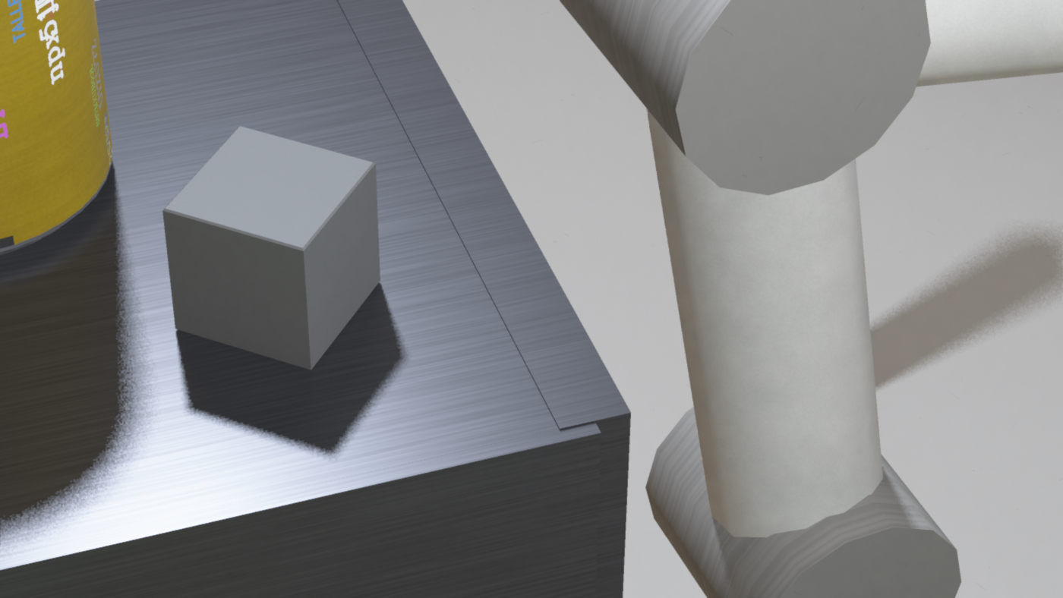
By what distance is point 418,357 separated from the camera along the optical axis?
0.56 meters

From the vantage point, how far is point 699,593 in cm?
206.0

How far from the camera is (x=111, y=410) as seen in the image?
541mm

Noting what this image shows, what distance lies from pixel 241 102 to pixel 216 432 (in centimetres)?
12.2

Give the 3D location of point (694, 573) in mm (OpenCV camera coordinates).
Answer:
(62, 105, 968)

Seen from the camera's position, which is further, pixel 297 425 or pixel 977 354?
pixel 977 354

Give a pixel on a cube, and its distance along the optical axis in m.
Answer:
(273,246), 0.533 m

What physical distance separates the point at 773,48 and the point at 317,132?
0.588 ft

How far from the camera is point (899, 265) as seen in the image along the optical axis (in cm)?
239.2

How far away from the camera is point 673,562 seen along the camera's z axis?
2.09 metres

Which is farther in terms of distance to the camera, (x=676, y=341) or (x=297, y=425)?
(x=676, y=341)

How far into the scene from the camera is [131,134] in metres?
0.62

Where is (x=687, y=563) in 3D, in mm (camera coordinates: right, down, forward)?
(60, 102, 972)

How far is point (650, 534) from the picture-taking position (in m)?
2.11

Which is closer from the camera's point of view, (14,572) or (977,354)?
(14,572)

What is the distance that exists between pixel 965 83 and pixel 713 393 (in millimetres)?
1809

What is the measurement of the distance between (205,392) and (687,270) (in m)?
0.32

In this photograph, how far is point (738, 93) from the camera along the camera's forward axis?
0.75 metres
